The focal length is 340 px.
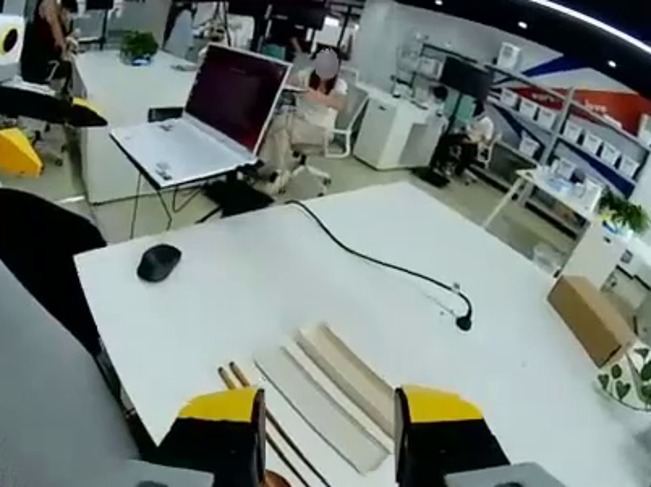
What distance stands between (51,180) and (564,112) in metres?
6.43

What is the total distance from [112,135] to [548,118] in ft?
18.83

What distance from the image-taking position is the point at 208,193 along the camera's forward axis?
224.3 cm

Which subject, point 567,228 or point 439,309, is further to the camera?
point 567,228

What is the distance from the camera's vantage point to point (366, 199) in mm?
1081

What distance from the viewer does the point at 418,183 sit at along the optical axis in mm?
3988

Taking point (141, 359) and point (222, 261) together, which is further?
point (222, 261)

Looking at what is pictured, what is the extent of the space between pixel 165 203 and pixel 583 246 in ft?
10.76

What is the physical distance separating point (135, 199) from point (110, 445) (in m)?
2.17

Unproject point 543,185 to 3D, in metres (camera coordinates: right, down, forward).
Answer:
(1.998, -0.526, 2.656)

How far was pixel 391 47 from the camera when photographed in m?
5.61

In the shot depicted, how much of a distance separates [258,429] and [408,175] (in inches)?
168.99

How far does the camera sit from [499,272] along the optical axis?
925mm

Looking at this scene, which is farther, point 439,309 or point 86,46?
point 86,46

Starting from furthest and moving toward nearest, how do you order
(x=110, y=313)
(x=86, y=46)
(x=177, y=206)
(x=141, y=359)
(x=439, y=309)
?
(x=86, y=46)
(x=177, y=206)
(x=439, y=309)
(x=110, y=313)
(x=141, y=359)

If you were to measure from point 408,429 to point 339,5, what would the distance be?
6.97 meters

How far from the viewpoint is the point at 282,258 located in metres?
0.71

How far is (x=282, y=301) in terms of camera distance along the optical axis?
60.2cm

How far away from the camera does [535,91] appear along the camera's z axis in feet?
15.00

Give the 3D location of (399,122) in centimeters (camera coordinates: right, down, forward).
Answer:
(85.3, -139.9, 372.0)

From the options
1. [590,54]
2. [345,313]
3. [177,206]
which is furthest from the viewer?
[590,54]

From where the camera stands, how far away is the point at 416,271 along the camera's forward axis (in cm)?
80.8

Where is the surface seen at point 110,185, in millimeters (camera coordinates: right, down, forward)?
(-1425, -383, 1934)
